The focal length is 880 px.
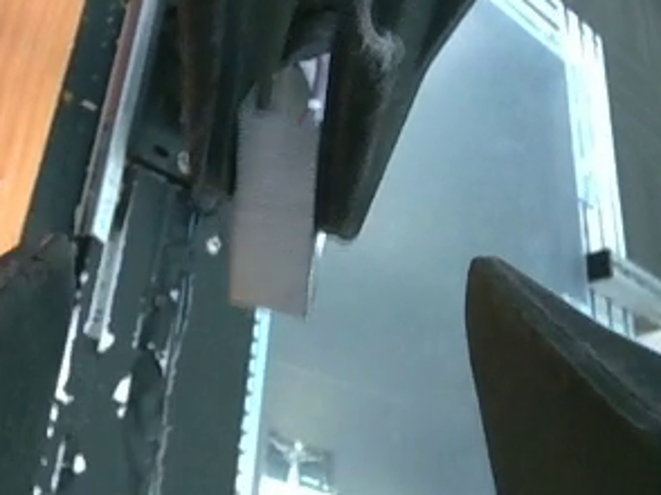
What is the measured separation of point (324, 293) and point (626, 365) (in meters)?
0.49

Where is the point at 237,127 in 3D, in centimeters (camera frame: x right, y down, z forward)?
(-1.2, -1.6, 11.4)

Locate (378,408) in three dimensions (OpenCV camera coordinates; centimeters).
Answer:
(3.1, 10.4, 59.5)

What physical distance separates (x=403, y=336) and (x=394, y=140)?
1.719 feet

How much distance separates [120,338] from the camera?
1.535 feet

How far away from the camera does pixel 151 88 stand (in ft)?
1.70

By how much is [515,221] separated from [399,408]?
0.25m

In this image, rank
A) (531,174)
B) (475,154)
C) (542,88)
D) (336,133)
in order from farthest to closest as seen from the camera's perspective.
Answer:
(542,88) → (531,174) → (475,154) → (336,133)

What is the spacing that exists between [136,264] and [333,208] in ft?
1.27

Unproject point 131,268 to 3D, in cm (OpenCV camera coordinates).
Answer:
(-11.0, 1.1, 48.3)

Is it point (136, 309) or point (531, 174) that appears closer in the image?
point (136, 309)

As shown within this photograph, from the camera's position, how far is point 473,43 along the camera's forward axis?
818 mm

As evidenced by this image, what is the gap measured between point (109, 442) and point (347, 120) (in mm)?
377

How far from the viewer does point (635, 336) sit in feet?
2.91

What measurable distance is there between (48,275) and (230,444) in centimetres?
37.3

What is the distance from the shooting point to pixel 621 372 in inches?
3.74

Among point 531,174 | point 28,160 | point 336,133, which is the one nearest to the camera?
point 336,133

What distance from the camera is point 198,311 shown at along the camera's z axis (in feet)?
1.66

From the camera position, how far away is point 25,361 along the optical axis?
12.9cm

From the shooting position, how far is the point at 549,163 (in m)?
0.86

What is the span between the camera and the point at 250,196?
118mm

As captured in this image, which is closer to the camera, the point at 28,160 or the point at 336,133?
the point at 336,133
